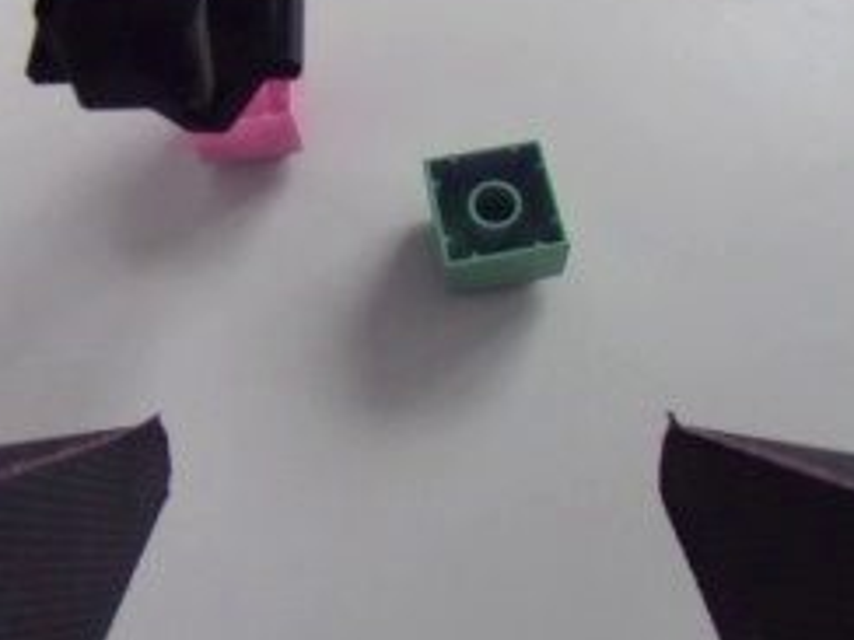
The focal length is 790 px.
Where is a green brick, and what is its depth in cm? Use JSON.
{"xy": [495, 211], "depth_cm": 20.7}
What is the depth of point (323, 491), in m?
0.19
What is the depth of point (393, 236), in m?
0.22
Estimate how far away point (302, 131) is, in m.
0.24
